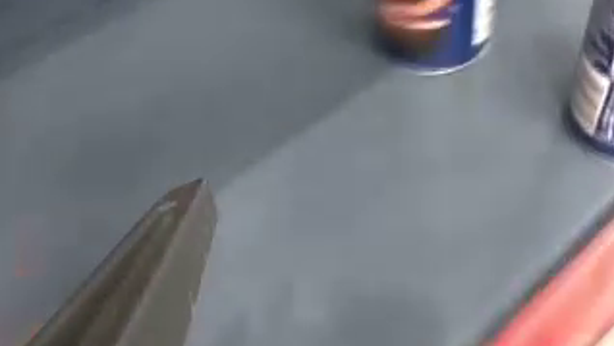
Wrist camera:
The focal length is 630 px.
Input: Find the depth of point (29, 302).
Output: 294 mm
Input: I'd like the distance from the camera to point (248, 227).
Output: 299 mm
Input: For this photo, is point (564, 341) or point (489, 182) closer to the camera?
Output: point (564, 341)
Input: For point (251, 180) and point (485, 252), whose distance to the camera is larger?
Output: point (251, 180)
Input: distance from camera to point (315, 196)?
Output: 304 mm
